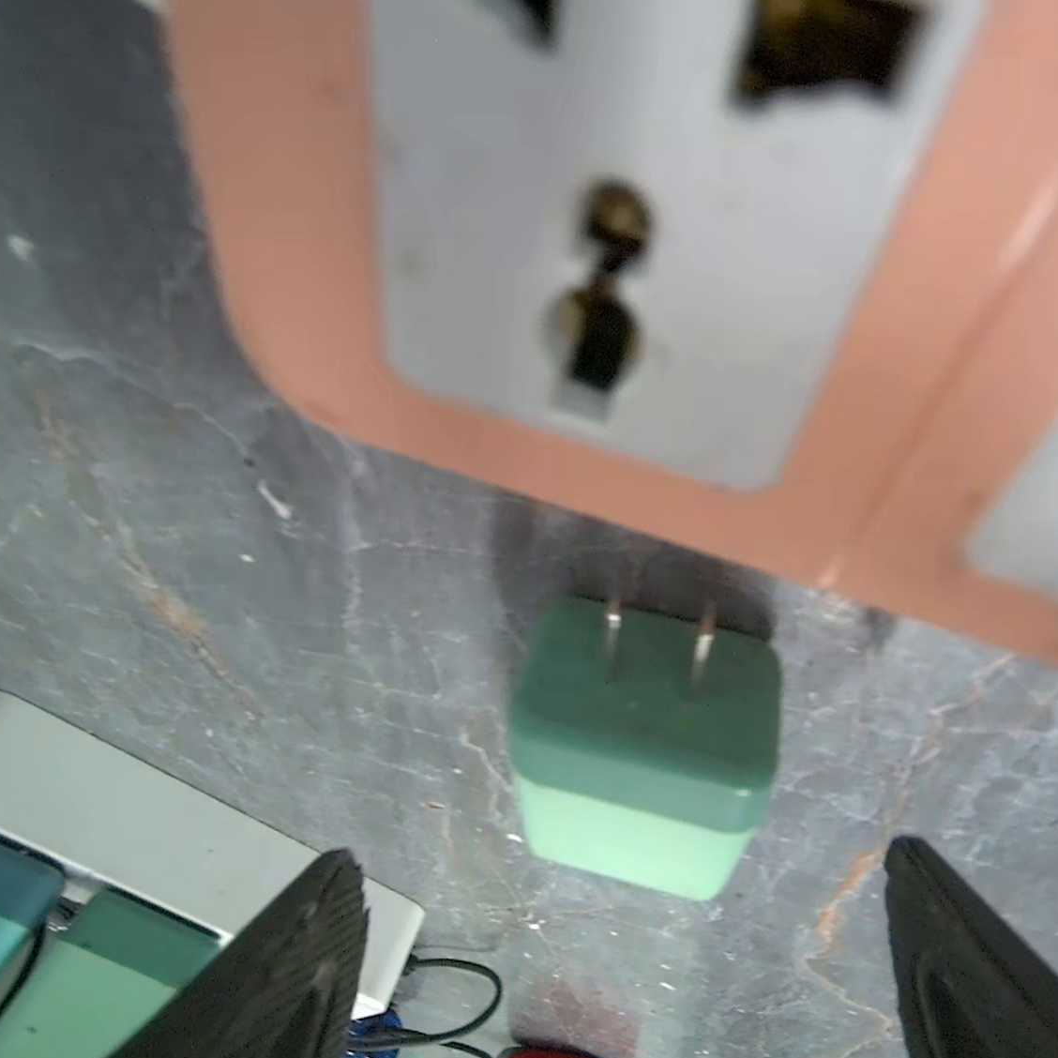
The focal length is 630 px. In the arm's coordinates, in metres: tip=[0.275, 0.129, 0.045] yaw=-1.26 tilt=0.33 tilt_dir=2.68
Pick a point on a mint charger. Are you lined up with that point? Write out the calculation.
Mint charger: pixel (645, 751)
Where the gripper would land: (637, 837)
Error right in the image ≈ 0.001 m
Error up in the image ≈ 0.020 m
Image right, in the arm's axes = (cos(yaw), sin(yaw)) = (cos(-1.26), sin(-1.26)) = (0.306, -0.952)
Image up, in the arm's axes = (-sin(yaw), cos(yaw)) = (0.952, 0.306)
Move = error right × image right + error up × image up = 0.001 × (0.306, -0.952) + 0.020 × (0.952, 0.306) = (0.019, 0.005) m
New position = tip + move = (0.275, 0.129) + (0.019, 0.005) = (0.294, 0.134) m
Length of the move = √(0.019² + 0.005²) = 0.01965 m
Lined up (within 0.02 m)? 0.01965 < 0.02, so yes
